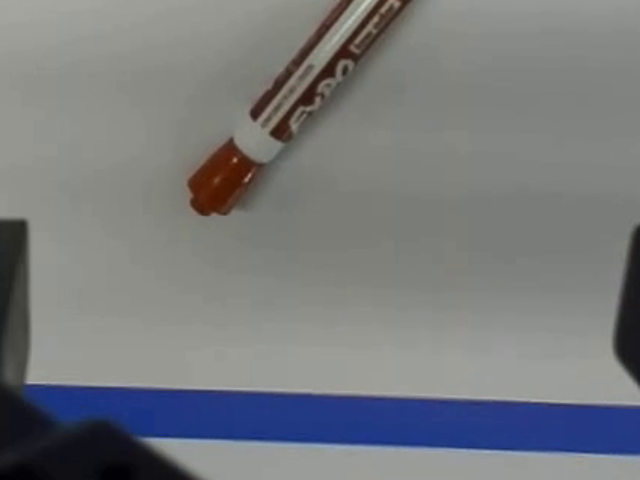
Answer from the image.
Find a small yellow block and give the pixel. Can't see any small yellow block.
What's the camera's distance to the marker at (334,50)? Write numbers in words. Thirty-seven centimetres.
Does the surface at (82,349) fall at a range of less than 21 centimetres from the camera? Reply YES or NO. NO.
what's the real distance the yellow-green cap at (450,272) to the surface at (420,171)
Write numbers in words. Not found.
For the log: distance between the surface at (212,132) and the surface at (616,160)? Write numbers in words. Fourteen centimetres.
